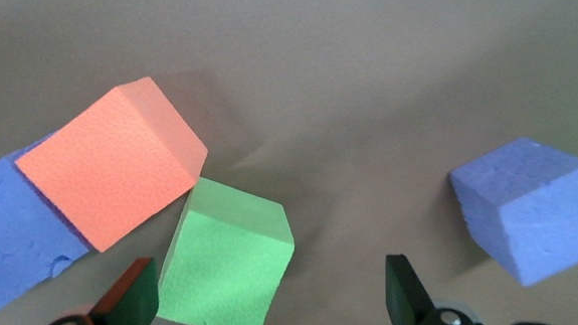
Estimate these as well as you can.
If every pixel's y is replaced by the image height minus y, which side of the orange block at <110, 161> does the green block at <226, 262> land on, right or left? Answer: right
Which vertical edge of the picture, right or left, is nearest to the purple block at <14, 231>? Answer: left
Rotate the picture 270 degrees clockwise. Does the green block at <226, 262> end up below or above the purple block at <14, 231>? Answer: above
If the robot's leftward approach in the camera view was meant to end in line with the orange block at <110, 161>, which error did it make, stopped short or overshot? Answer: stopped short
